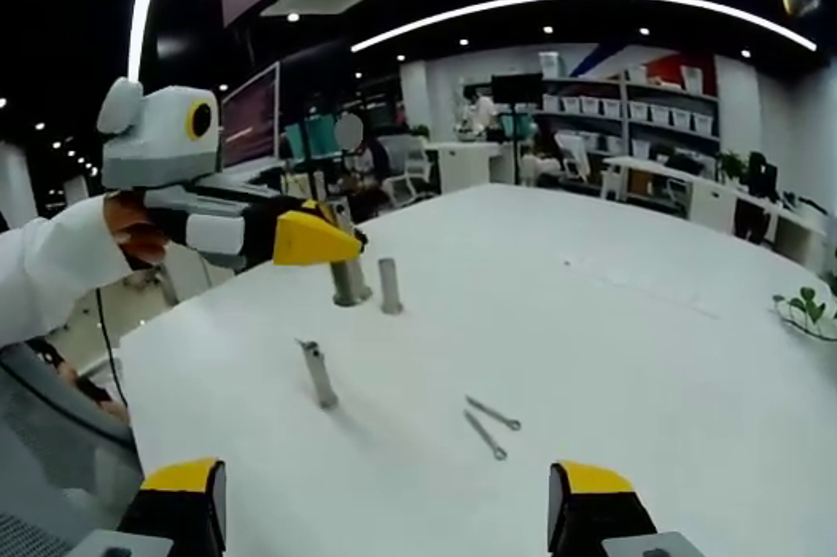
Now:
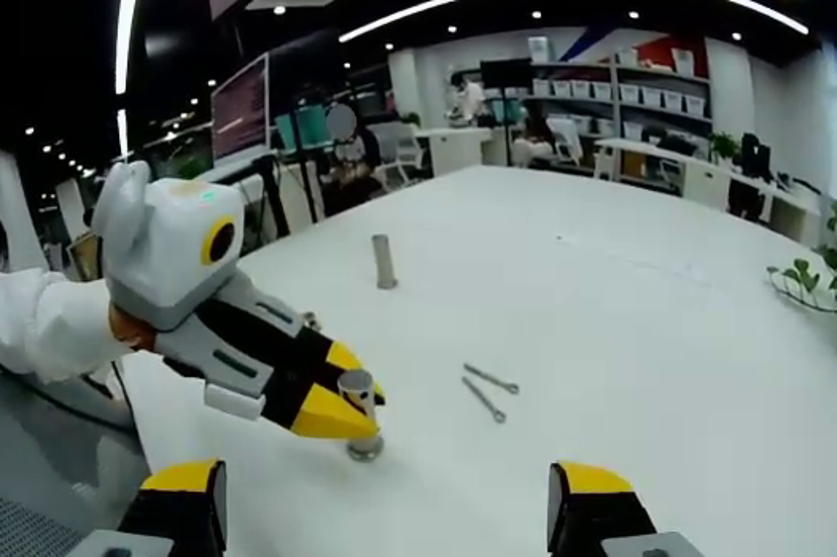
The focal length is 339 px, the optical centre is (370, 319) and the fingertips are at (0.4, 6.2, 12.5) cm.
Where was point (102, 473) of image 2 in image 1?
[98, 482]
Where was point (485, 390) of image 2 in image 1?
[487, 425]
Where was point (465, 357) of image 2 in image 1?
[467, 388]
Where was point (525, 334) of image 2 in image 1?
[529, 366]
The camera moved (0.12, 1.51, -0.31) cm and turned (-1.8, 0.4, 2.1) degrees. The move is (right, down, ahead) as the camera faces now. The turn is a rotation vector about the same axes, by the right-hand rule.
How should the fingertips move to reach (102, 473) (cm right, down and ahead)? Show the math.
In image 1: (98, 482)
Lens distortion: too large to triangulate
Depth ≈ 19.8 cm
Right of the camera ≈ -22.9 cm
Down from the camera ≈ 13.2 cm
From the fingertips = (right, down, depth) - fingertips = (-22.9, 13.2, 19.8) - (0.4, 6.2, 12.5) = (-23.3, 7.0, 7.3) cm
Between the fingers? no
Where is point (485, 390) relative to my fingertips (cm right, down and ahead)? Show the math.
In image 1: (487, 425)
Lens distortion: too large to triangulate
Depth ≈ 24.7 cm
Right of the camera ≈ 8.9 cm
Down from the camera ≈ 5.5 cm
From the fingertips = (right, down, depth) - fingertips = (8.9, 5.5, 24.7) - (0.4, 6.2, 12.5) = (8.5, -0.7, 12.2) cm
Between the fingers? no
